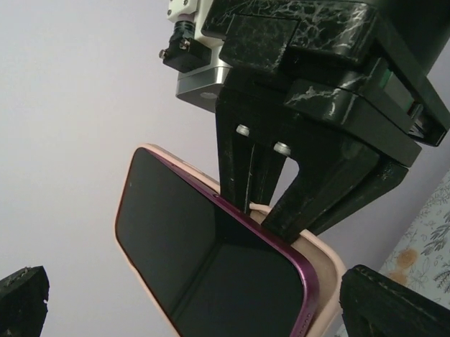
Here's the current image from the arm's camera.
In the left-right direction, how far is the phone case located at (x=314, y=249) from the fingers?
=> right: 45 mm
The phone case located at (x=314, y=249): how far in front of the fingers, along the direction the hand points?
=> approximately 21 mm
